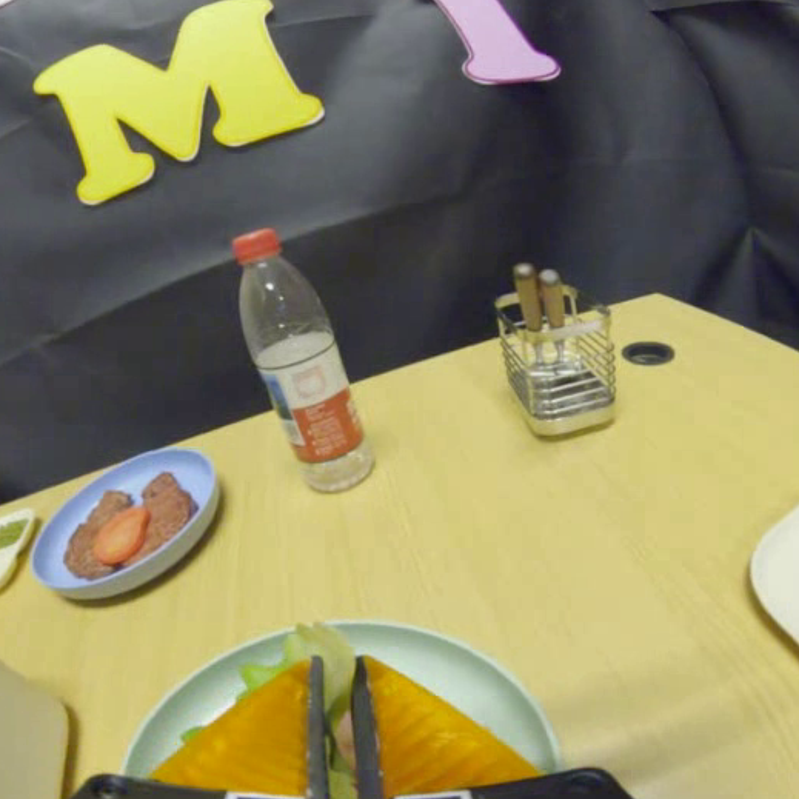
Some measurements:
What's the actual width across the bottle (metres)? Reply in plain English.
The real-world width of the bottle is close to 0.061 m.
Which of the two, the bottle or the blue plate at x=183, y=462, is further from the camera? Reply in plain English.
Of the bottle and the blue plate at x=183, y=462, the more remote from the camera is the blue plate.
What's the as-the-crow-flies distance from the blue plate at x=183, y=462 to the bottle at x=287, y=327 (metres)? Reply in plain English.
The blue plate at x=183, y=462 and the bottle at x=287, y=327 are 0.233 m apart.
